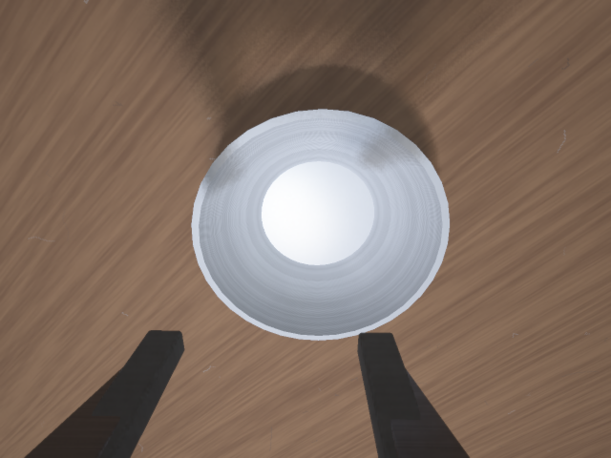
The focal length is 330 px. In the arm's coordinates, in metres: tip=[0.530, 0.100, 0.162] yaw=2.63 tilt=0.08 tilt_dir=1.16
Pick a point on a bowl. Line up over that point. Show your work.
Bowl: pixel (320, 224)
Spot straight below the gripper: (286, 218)
Error right in the picture ≈ 0.018 m
Error up in the picture ≈ -0.004 m
Picture right, in the arm's axes = (cos(yaw), sin(yaw)) = (cos(2.63), sin(2.63)) = (-0.872, 0.490)
Picture up, in the arm's axes = (-sin(yaw), cos(yaw)) = (-0.490, -0.872)
Move = error right * picture right + error up * picture up = 0.018 * (-0.872, 0.490) + (-0.004) * (-0.490, -0.872) = (-0.014, 0.012) m
New position = tip + move = (0.530, 0.100) + (-0.014, 0.012) = (0.516, 0.112) m
Distance to move = sqrt((-0.014)^2 + 0.012^2) = 0.018 m
Lined up to begin with (within 0.02 m)? 0.018 < 0.02, so yes
